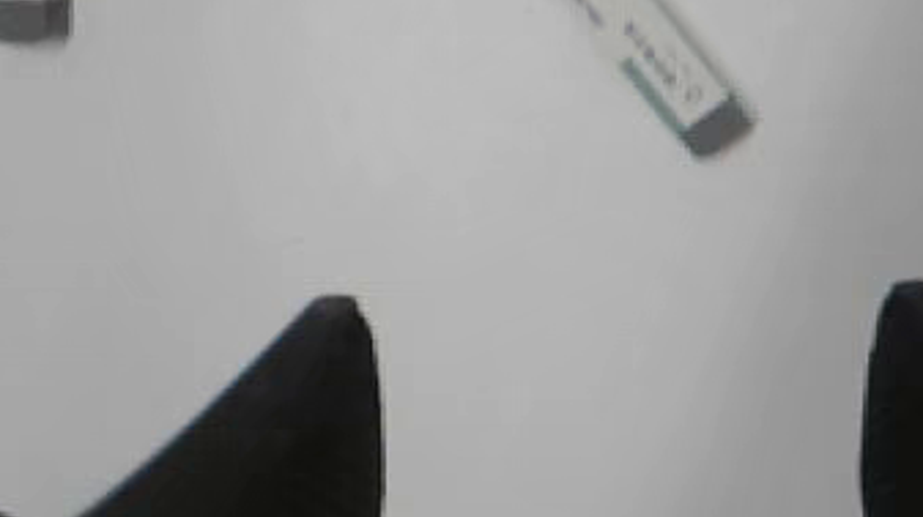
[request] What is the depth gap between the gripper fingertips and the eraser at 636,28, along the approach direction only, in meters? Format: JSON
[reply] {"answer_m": 0.176}
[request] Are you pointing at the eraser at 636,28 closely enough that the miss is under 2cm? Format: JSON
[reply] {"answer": false}
